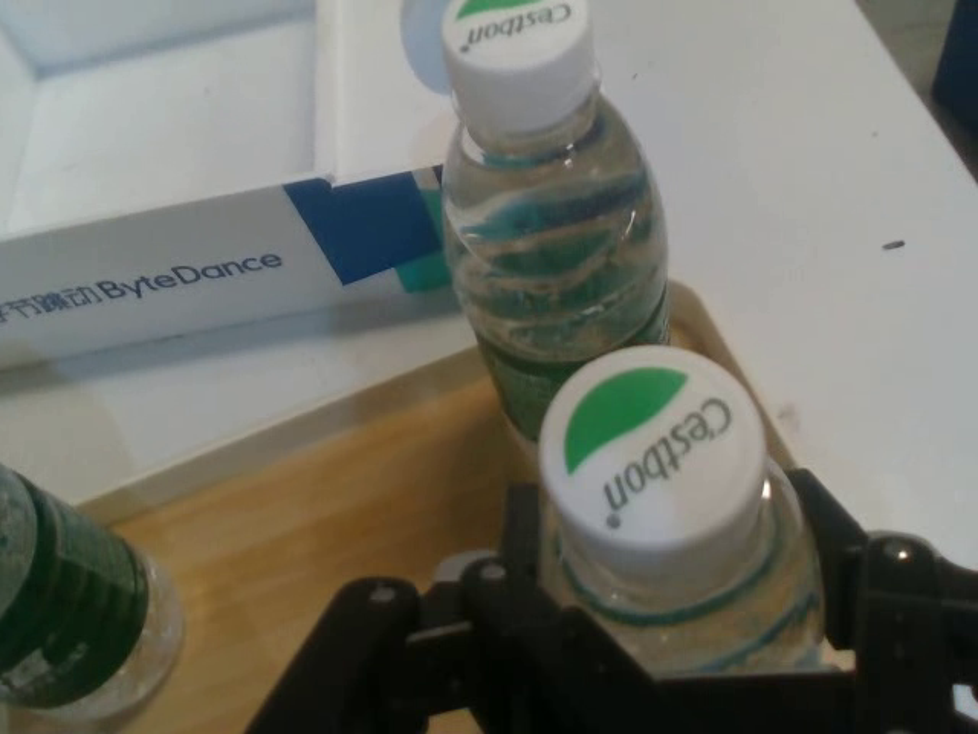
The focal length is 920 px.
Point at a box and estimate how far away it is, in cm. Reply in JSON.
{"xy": [171, 207], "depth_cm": 34.1}
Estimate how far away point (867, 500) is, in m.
0.319
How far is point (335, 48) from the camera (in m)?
0.368
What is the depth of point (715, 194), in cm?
39.6
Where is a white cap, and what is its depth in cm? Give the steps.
Location: (521, 64)
Endpoints: (446, 67), (595, 67)
Size in the image = 595 − 446 = 149 px
Real size ≈ 3.1 cm
Depth = focal length × real size / size in the image = 920 × 3.1 / 149 = 19.1 cm
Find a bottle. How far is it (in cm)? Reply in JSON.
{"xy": [555, 225], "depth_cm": 22.0}
